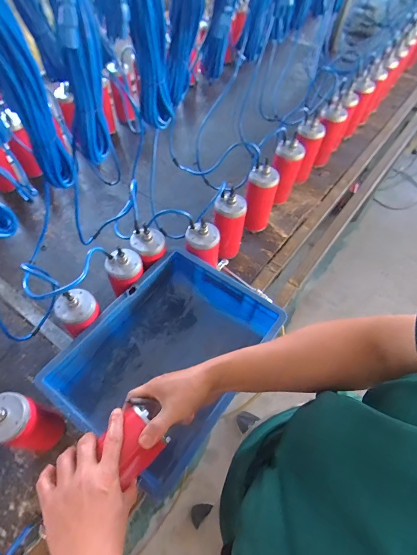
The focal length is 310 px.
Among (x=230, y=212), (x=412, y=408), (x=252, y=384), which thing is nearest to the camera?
(x=412, y=408)

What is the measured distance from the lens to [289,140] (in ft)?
2.889

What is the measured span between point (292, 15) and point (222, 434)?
55.10 inches

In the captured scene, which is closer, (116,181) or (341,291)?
(116,181)

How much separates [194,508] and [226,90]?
145.6 cm

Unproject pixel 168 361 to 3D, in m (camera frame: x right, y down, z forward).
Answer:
(-0.088, 0.185, 0.651)

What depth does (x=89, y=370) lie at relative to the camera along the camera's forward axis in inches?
22.39

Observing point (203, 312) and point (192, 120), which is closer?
point (203, 312)

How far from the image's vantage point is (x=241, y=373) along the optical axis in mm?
427

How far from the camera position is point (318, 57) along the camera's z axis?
1.267m

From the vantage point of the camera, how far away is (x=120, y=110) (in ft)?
3.642

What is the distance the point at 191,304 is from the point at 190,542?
0.977 metres

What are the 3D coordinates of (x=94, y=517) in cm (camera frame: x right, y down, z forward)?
(-12.9, 27.1, 31.3)

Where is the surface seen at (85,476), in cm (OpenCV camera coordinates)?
(-15.0, 24.3, 34.4)

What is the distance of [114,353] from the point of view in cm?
60.2

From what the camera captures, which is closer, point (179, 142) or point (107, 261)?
point (107, 261)

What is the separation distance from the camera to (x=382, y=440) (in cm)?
23.1

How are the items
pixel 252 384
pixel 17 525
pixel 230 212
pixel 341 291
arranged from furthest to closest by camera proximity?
pixel 341 291 → pixel 230 212 → pixel 17 525 → pixel 252 384

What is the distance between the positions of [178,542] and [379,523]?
1196 millimetres

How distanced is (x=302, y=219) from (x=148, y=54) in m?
0.631

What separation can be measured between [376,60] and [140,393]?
1.345 metres

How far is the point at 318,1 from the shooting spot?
0.919m

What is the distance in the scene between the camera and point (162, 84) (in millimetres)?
594
